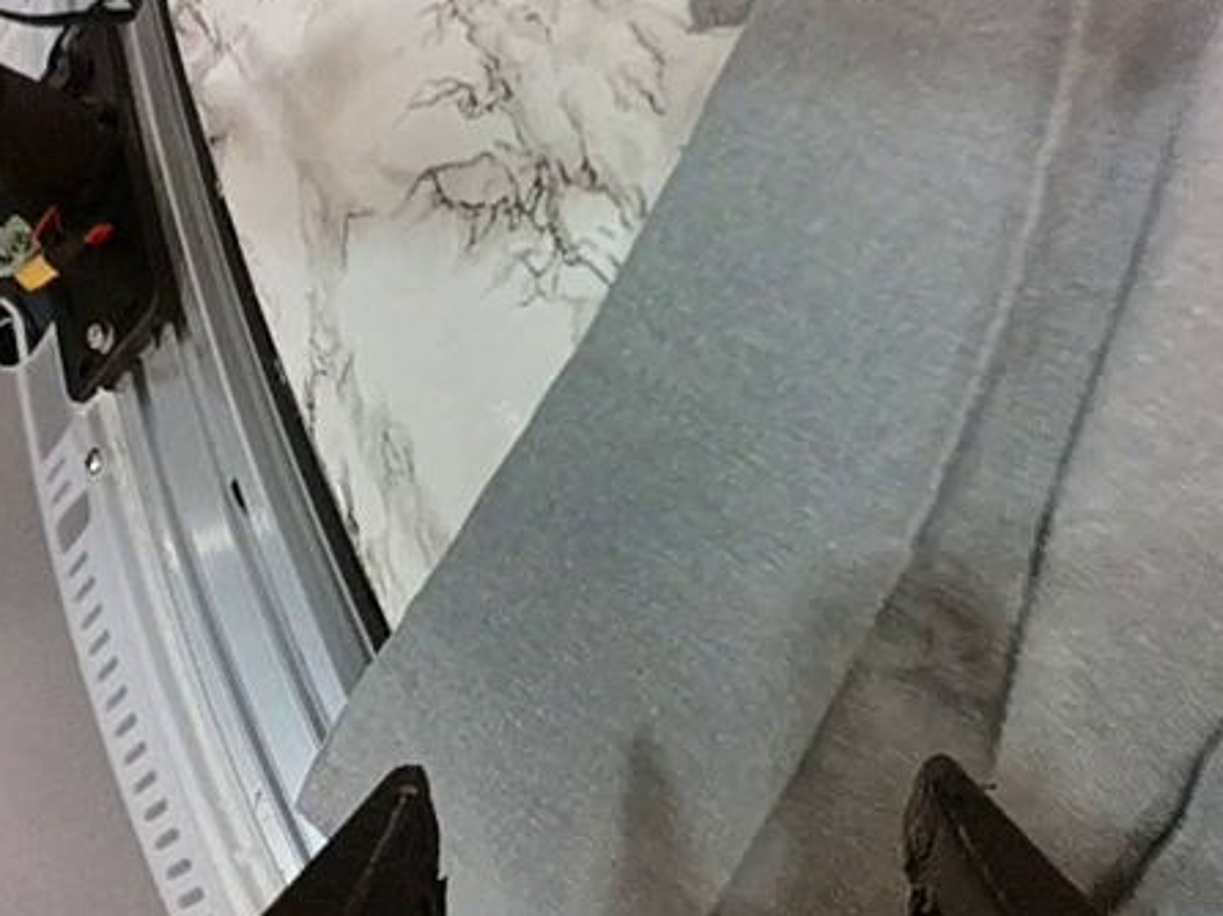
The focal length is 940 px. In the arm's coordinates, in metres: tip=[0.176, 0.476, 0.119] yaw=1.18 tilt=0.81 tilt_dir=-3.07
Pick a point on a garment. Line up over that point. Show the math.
Garment: at (1068, 305)
Where the gripper would land: (858, 709)
Error right in the picture ≈ 0.046 m
Error up in the picture ≈ 0.071 m
Picture right, in the arm's axes = (cos(yaw), sin(yaw)) = (cos(1.18), sin(1.18)) = (0.381, 0.925)
Picture up, in the arm's axes = (-sin(yaw), cos(yaw)) = (-0.925, 0.381)
Move = error right × picture right + error up × picture up = 0.046 × (0.381, 0.925) + 0.071 × (-0.925, 0.381) = (-0.048, 0.070) m
New position = tip + move = (0.176, 0.476) + (-0.048, 0.070) = (0.128, 0.546) m
Distance to move = √((-0.048)² + 0.070²) = 0.085 m
Lined up before moving (within 0.02 m)? 0.085 ≥ 0.02, so no
